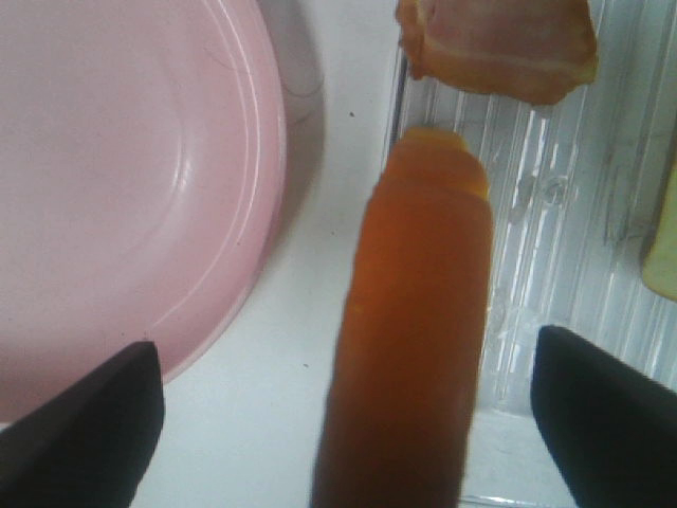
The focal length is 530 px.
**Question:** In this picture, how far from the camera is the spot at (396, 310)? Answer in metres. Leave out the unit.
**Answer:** 0.080

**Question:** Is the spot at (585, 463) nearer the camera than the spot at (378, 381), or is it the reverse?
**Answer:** spot at (378, 381)

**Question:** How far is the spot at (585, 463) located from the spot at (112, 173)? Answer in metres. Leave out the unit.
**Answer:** 0.170

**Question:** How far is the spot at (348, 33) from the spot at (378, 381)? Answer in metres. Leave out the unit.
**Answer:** 0.146

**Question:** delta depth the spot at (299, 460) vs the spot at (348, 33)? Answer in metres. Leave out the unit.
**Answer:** 0.033

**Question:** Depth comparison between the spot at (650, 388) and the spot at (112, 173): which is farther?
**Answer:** spot at (112, 173)

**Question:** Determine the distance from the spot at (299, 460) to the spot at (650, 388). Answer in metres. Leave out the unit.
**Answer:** 0.165

